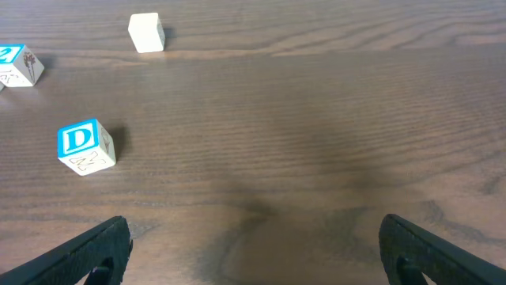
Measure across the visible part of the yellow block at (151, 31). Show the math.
Real size ≈ 3.7 cm
Edges: (129, 33), (164, 31)
Size in the image = sqrt((164 - 129)^2 + (33 - 31)^2) = 35 px
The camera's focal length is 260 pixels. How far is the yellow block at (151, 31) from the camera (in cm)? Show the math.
Distance from the camera = focal length * real size / size in the image = 260 * 3.7 / 35 = 27.5 cm
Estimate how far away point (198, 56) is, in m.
0.291
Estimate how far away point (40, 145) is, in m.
0.227
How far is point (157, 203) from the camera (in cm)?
19.9
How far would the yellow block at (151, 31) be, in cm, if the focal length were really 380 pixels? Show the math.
Distance from the camera = focal length * real size / size in the image = 380 * 3.7 / 35 = 40.2 cm
